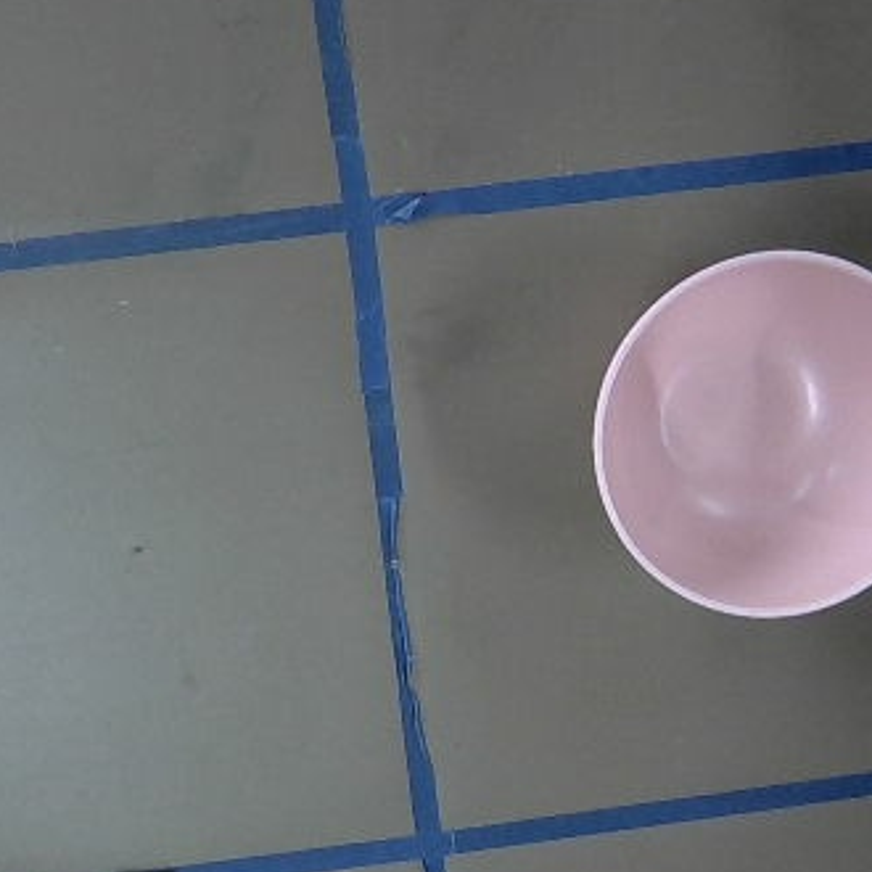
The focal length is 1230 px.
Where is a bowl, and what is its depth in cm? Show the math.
Position in the image: (775, 408)
Edge pixels: (775, 252), (775, 617)
Span in pixels = 617 - 252 = 365 px
Real span ≈ 11.9 cm
Distance = focal length * real span / span in pixels = 1230 * 11.9 / 365 = 40.1 cm
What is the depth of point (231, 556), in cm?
44.3
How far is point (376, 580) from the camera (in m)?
0.449
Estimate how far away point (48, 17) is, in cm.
40.8
